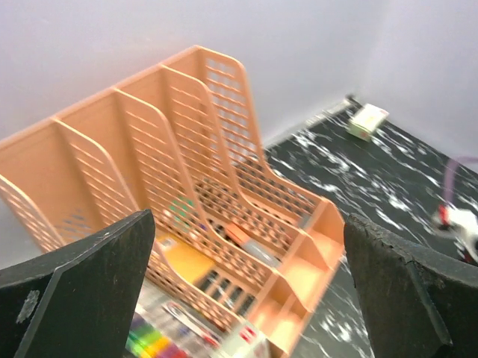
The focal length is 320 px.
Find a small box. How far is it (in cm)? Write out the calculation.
Position in the image: (366, 121)
Edges: (357, 113), (377, 129)
Span in the image = √((377 - 357)² + (129 - 113)²) = 26 px
Actual span ≈ 6.5 cm
Depth = focal length × actual span / span in the image = 320 × 6.5 / 26 = 80.0 cm
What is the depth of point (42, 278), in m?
0.074
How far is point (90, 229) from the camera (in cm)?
44.7
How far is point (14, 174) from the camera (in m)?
0.329
